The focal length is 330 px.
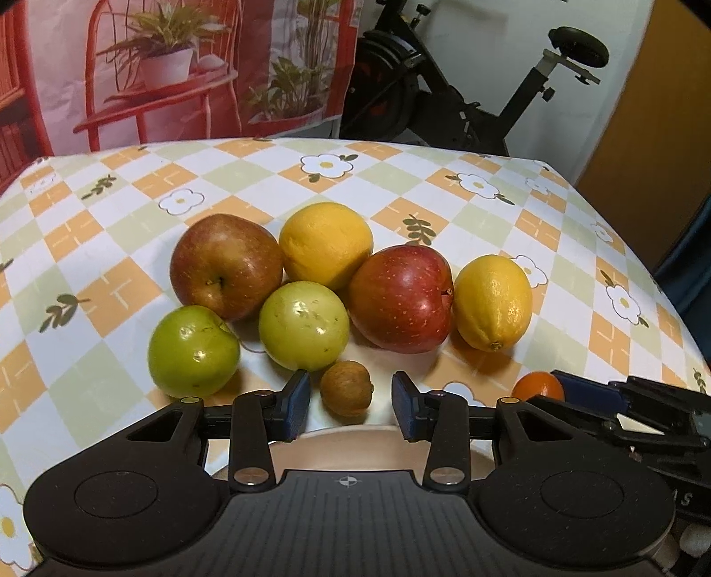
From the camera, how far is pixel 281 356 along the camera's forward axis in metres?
0.16

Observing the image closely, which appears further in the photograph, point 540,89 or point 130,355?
point 540,89

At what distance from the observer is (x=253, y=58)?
2.340ft

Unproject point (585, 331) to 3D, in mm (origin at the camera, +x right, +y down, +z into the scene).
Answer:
(205, 28, 235)

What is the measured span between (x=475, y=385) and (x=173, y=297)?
0.20 m

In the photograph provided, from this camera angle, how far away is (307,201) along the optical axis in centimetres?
28.9

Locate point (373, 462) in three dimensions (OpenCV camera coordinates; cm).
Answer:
(1.2, 7.7, 14.4)

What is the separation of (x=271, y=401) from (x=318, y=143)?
0.35 metres

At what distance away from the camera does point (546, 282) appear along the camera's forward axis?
0.27m

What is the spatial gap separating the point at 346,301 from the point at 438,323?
5.3cm

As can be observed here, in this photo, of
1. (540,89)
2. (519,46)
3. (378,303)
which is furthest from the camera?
(519,46)

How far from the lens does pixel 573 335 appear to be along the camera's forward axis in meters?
0.23

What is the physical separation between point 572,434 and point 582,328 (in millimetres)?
228

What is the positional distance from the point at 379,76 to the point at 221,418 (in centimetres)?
131.2

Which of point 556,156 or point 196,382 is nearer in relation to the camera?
point 196,382

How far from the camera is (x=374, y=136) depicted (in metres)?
1.26

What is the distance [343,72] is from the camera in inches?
39.44

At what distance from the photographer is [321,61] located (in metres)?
0.90

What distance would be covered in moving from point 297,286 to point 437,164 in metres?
0.30

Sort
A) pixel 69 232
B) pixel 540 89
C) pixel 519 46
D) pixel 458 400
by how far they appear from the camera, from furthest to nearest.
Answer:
pixel 519 46 → pixel 540 89 → pixel 69 232 → pixel 458 400

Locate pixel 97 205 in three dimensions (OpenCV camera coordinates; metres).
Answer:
(-0.249, -0.093, 0.251)

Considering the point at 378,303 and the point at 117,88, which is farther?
the point at 117,88

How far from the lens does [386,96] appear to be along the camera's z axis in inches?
43.32
